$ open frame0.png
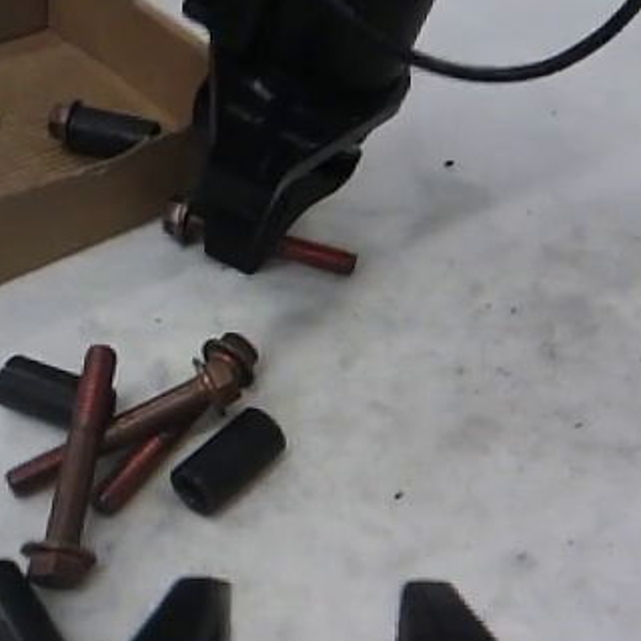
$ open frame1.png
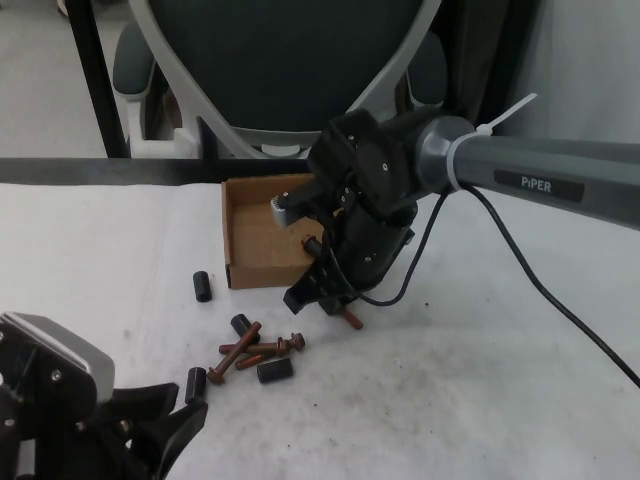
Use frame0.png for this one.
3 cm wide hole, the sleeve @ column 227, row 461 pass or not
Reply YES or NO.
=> YES
